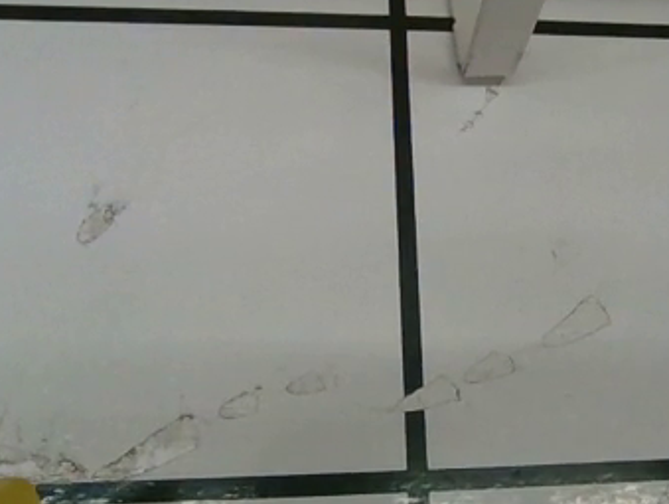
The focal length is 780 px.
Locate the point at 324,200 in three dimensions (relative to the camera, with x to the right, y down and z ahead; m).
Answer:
(-0.002, -0.011, 0.164)

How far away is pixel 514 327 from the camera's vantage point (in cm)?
15.6

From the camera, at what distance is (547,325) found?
15.7 centimetres

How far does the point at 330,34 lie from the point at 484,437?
0.307ft

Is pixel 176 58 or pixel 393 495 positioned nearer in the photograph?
pixel 393 495

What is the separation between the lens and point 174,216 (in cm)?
16.2

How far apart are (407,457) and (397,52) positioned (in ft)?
0.29

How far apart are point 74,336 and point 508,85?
0.10 m

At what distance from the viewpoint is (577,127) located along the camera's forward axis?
17.1 cm

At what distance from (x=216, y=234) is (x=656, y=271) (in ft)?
0.30

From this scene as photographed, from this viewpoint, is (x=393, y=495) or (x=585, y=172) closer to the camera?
(x=393, y=495)

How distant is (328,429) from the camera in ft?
0.49

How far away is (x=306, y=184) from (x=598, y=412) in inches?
2.96

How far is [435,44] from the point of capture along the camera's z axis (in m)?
0.18

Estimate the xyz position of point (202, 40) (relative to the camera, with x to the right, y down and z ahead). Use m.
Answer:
(-0.029, -0.047, 0.175)

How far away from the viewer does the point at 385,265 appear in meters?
0.16

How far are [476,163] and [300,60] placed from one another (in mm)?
45

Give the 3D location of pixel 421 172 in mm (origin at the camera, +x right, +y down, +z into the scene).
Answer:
(19, -17, 166)

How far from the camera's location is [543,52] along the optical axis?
176 mm

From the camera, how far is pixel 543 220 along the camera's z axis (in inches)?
6.44

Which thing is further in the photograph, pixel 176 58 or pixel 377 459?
pixel 176 58
